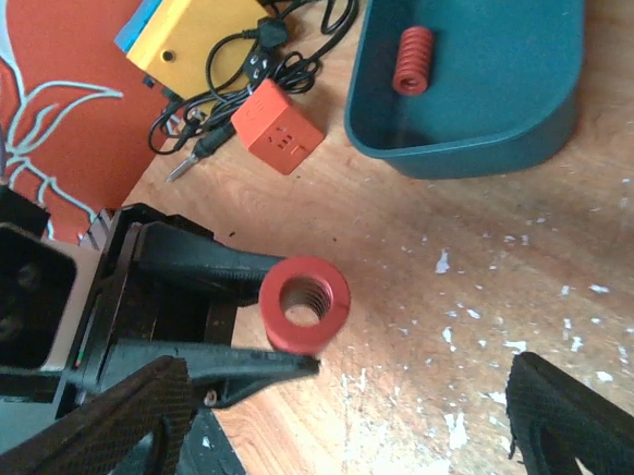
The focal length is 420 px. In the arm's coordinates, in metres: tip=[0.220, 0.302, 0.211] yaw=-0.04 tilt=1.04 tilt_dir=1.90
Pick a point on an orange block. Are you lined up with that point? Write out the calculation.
Orange block: pixel (275, 131)
Spot straight below the gripper: (532, 415)
Offset right in the picture: about -0.174 m
Offset up in the picture: about 0.246 m
Picture right, in the arm's axes = (cos(yaw), sin(yaw)) = (cos(-0.04), sin(-0.04)) = (0.999, -0.040)
Picture up, in the arm's axes = (-sin(yaw), cos(yaw)) = (0.040, 0.999)
Move = offset right * picture right + offset up * picture up = -0.174 * (0.999, -0.040) + 0.246 * (0.040, 0.999) = (-0.164, 0.253) m
New position = tip + move = (0.220, 0.302) + (-0.164, 0.253) = (0.056, 0.555) m
Distance to move = sqrt((-0.164)^2 + 0.253^2) = 0.302 m
Lined up (within 0.02 m)? 0.302 >= 0.02, so no
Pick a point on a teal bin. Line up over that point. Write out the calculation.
Teal bin: pixel (495, 112)
Spot straight below the gripper: (532, 415)
Offset right in the picture: about 0.013 m, ignoring height (the point only appears left of the landing spot because of the viewpoint)
Offset up in the picture: about 0.215 m
Picture right, in the arm's axes = (cos(yaw), sin(yaw)) = (cos(-0.04), sin(-0.04)) = (0.999, -0.040)
Picture up, in the arm's axes = (-sin(yaw), cos(yaw)) = (0.040, 0.999)
Move = offset right * picture right + offset up * picture up = 0.013 * (0.999, -0.040) + 0.215 * (0.040, 0.999) = (0.022, 0.214) m
New position = tip + move = (0.220, 0.302) + (0.022, 0.214) = (0.242, 0.516) m
Distance to move = sqrt(0.022^2 + 0.214^2) = 0.215 m
Already lined up (within 0.02 m)? 0.215 >= 0.02, so no
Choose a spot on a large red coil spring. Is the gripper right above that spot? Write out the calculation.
Large red coil spring: pixel (410, 82)
Spot straight below the gripper: (532, 415)
Offset right in the picture: about -0.050 m
Offset up in the picture: about 0.271 m
Picture right, in the arm's axes = (cos(yaw), sin(yaw)) = (cos(-0.04), sin(-0.04)) = (0.999, -0.040)
Picture up, in the arm's axes = (-sin(yaw), cos(yaw)) = (0.040, 0.999)
Move = offset right * picture right + offset up * picture up = -0.050 * (0.999, -0.040) + 0.271 * (0.040, 0.999) = (-0.039, 0.273) m
New position = tip + move = (0.220, 0.302) + (-0.039, 0.273) = (0.181, 0.575) m
Distance to move = sqrt((-0.039)^2 + 0.273^2) = 0.276 m
Lined up (within 0.02 m)? 0.276 >= 0.02, so no
